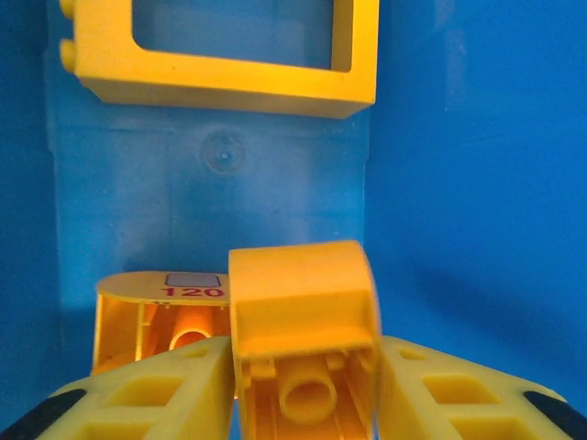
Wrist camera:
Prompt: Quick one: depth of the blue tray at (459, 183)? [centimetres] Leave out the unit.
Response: 10.7

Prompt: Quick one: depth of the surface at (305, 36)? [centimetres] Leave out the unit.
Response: 14.8

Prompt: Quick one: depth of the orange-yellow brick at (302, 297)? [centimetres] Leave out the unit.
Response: 7.7

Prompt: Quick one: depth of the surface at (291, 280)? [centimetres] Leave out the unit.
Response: 7.9

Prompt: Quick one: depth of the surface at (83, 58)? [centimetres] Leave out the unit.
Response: 10.4

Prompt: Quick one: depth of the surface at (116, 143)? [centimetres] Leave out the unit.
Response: 13.6

